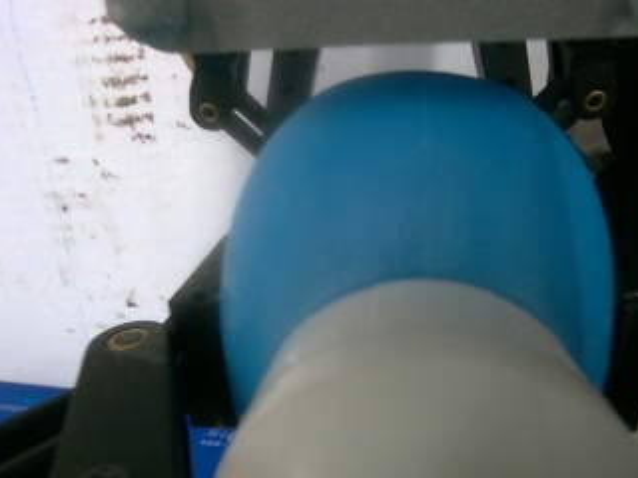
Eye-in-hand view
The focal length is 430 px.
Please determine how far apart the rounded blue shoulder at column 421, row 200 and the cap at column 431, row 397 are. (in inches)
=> Roughly 1.3 inches.
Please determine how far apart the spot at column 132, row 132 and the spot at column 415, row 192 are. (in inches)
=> Roughly 9.7 inches.
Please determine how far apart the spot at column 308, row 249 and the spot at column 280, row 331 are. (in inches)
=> Roughly 0.6 inches.
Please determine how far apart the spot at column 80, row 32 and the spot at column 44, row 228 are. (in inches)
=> Roughly 5.1 inches.
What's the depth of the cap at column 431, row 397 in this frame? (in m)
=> 0.049 meters from the camera.
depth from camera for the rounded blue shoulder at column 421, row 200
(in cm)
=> 7.2 centimeters from the camera.
